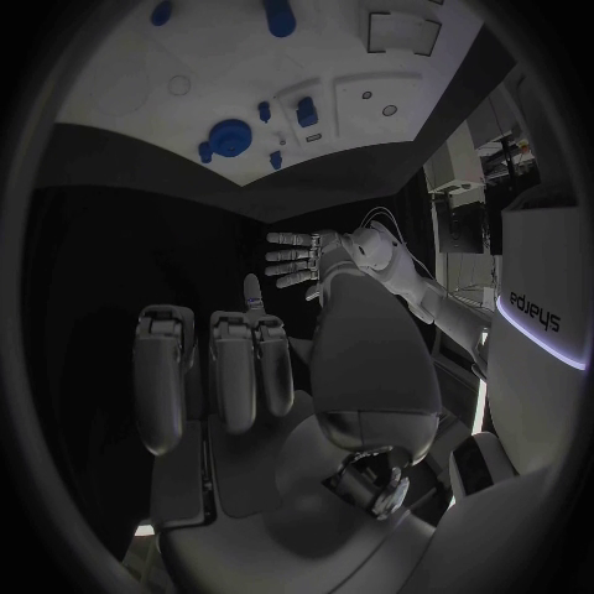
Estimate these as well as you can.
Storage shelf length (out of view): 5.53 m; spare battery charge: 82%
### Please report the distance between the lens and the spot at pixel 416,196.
1.04m

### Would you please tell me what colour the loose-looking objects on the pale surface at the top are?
Most of them are blue.

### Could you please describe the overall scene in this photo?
A dim fisheye view shows robotic hands and arms with segmented fingers in front of a dark background. A pale work surface with several small objects and shallow outlines is at the top, and part of a white robot body is on the right.

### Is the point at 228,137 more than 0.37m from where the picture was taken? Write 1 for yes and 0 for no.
0

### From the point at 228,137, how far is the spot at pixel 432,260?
1.51m

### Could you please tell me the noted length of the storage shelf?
5.53 m

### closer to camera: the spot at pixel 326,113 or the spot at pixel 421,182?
The spot at pixel 326,113

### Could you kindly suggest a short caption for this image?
A robot's wrist camera looks past its mechanical fingers toward a worktable.

